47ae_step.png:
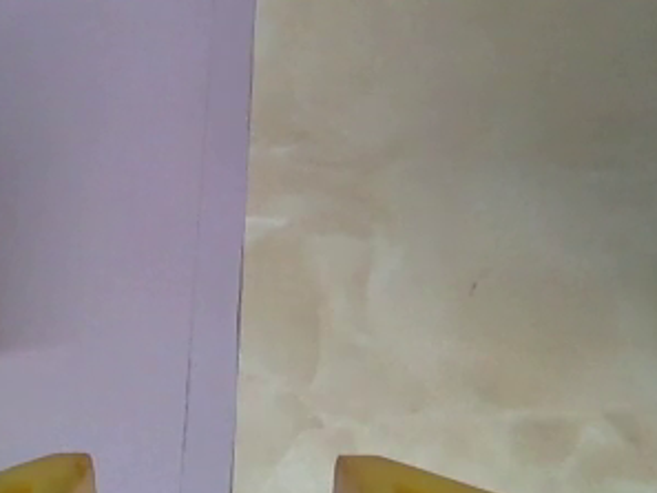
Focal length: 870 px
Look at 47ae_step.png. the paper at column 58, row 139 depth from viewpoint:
181 mm
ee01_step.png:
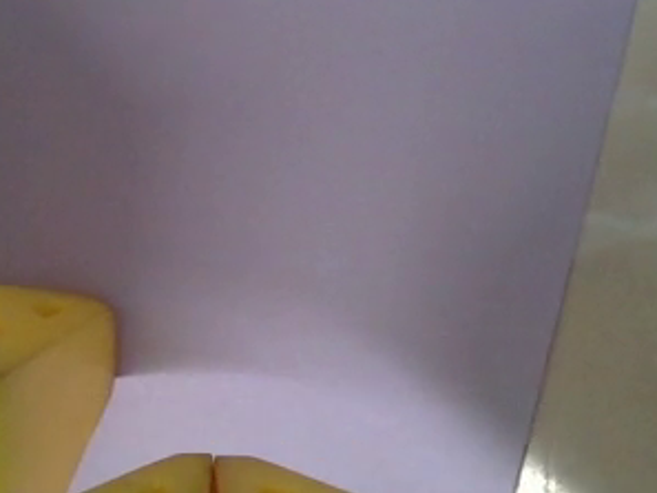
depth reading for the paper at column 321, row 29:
110 mm
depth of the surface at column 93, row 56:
132 mm
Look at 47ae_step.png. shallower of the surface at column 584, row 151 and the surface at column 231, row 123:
the surface at column 584, row 151
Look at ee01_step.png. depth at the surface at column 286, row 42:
113 mm
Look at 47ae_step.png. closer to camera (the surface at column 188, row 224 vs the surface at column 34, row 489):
the surface at column 34, row 489
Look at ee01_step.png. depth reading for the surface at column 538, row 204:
99 mm
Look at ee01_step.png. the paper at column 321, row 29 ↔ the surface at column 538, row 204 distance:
34 mm
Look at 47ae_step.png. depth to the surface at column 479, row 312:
136 mm
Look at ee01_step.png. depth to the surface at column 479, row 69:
99 mm
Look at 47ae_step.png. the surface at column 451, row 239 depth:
137 mm
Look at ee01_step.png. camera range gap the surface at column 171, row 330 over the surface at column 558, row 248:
33 mm
